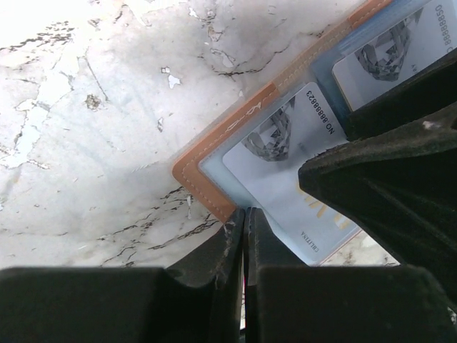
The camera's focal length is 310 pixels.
the pale VIP credit card at pixel (x=429, y=33) L/R of the fingertips = right
approach-axis distance from fingertips to the pale VIP credit card at pixel (x=429, y=33) (centimeters) = 6.6
